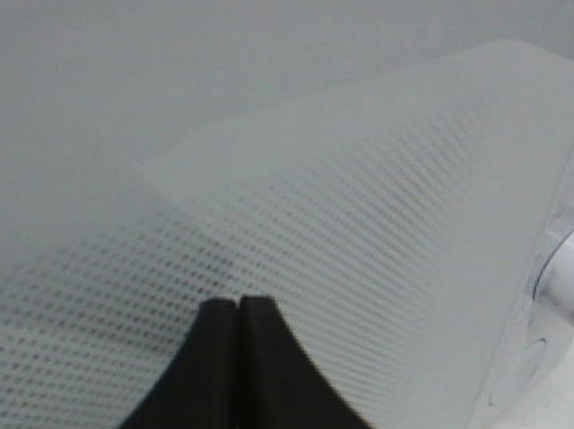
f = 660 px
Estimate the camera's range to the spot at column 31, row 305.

3.9 in

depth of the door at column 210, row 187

4.4 in

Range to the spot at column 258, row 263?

5.1 in

